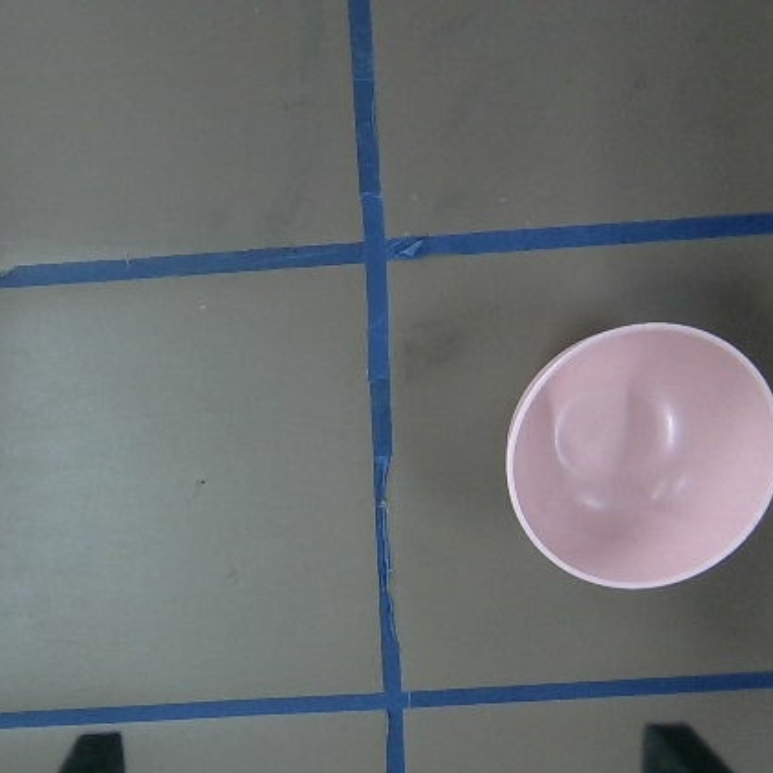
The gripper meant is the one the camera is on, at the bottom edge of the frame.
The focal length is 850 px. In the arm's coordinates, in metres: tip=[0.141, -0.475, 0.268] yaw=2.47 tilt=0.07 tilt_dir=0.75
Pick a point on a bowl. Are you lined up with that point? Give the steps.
Bowl: at (647, 435)
Going straight down, the gripper lands at: (348, 465)
Gap right in the picture ~ 0.146 m
Gap up in the picture ~ 0.013 m
Picture right, in the arm's axes = (cos(yaw), sin(yaw)) = (cos(2.47), sin(2.47)) = (-0.783, 0.622)
Picture up, in the arm's axes = (-sin(yaw), cos(yaw)) = (-0.622, -0.783)
Move = gap right * picture right + gap up * picture up = 0.146 * (-0.783, 0.622) + 0.013 * (-0.622, -0.783) = (-0.122, 0.081) m
New position = tip + move = (0.141, -0.475) + (-0.122, 0.081) = (0.019, -0.394) m
Length of the move = sqrt((-0.122)**2 + 0.081**2) = 0.146 m
Lined up (within 0.02 m)? 0.146 >= 0.02, so no
